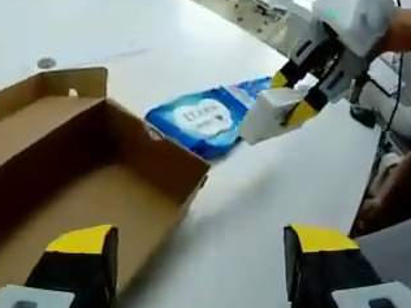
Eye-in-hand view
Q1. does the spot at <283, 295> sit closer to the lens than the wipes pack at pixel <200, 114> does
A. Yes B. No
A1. A. Yes

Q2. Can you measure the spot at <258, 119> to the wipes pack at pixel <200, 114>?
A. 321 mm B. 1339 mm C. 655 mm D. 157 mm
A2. D. 157 mm

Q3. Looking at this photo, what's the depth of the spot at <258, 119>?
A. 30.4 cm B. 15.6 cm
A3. A. 30.4 cm

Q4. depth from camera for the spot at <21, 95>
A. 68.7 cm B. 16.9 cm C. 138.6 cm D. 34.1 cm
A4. D. 34.1 cm

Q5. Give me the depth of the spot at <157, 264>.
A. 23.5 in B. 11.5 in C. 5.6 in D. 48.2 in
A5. B. 11.5 in

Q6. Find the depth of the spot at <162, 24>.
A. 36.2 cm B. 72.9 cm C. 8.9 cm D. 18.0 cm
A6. B. 72.9 cm

